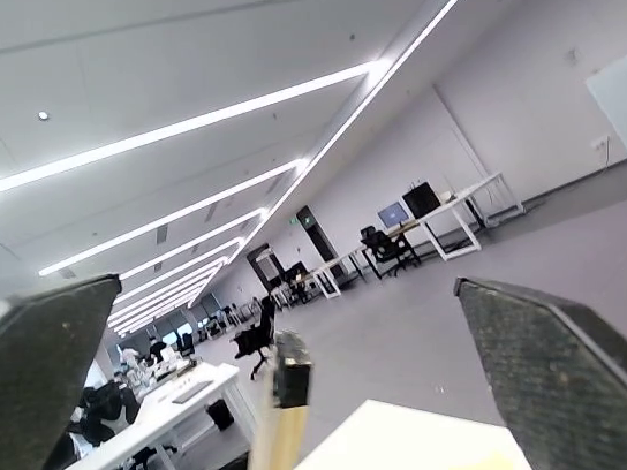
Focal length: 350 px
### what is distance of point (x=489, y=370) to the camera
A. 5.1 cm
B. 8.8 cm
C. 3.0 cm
B. 8.8 cm

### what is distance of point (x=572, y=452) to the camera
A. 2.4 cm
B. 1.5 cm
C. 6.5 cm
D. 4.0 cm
C. 6.5 cm

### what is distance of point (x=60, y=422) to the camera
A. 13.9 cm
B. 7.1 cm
B. 7.1 cm

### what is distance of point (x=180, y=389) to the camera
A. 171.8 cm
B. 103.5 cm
A. 171.8 cm

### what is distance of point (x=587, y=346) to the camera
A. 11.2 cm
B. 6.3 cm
B. 6.3 cm

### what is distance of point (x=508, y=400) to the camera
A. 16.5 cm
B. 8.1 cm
B. 8.1 cm

